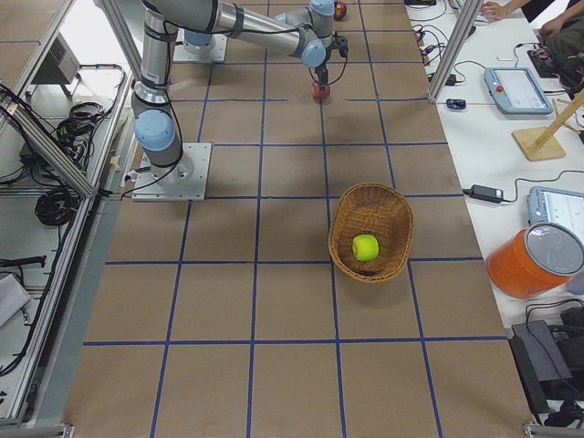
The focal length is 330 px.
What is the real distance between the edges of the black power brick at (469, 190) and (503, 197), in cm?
11.9
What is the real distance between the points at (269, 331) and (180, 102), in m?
1.01
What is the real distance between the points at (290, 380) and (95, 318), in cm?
59.3
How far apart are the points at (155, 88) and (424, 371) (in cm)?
113.8
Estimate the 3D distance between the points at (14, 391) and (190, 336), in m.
1.15
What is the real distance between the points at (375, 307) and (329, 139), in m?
0.66
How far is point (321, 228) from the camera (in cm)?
111.5
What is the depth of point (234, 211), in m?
1.16
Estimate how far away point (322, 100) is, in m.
1.41
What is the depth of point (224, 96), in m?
1.43
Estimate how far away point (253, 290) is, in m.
1.02
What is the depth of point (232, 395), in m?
0.88
